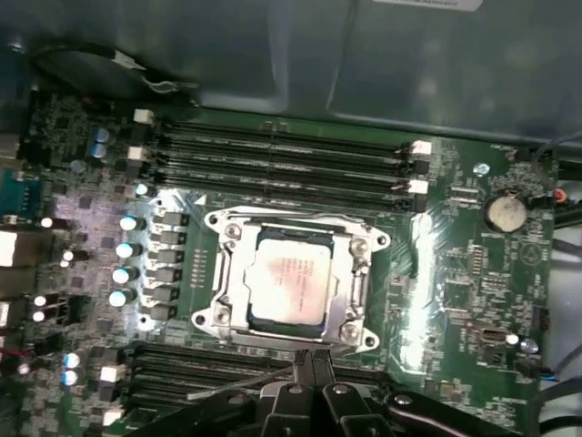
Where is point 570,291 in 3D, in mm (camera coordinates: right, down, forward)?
(169, 41, 214)

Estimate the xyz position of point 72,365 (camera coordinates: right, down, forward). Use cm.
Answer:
(-11.8, 7.7, 19.4)

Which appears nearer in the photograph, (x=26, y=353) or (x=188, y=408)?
(x=188, y=408)

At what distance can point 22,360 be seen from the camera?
0.642 ft

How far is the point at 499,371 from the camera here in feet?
0.65

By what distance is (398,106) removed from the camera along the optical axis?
0.592ft

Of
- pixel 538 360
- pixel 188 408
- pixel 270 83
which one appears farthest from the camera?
pixel 538 360

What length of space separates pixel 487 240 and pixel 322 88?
0.413 feet

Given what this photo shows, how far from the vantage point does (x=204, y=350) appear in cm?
20.0

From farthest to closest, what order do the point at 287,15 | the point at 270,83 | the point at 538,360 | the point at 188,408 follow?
the point at 538,360 > the point at 270,83 > the point at 287,15 > the point at 188,408

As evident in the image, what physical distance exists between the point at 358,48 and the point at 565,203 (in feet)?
0.46

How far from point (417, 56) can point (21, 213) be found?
0.22 meters

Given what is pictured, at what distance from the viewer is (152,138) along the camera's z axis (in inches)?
7.73

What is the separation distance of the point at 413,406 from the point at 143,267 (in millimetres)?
158

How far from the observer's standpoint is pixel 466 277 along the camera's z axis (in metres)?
0.20

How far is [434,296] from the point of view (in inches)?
7.94

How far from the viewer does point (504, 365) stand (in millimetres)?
199

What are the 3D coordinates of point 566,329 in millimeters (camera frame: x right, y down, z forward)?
(165, 63, 213)

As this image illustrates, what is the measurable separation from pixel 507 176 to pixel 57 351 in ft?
0.91

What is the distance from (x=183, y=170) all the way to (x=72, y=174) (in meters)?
0.07

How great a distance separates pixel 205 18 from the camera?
0.13 m

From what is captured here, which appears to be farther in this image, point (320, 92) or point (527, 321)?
point (527, 321)

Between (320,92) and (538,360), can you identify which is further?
(538,360)
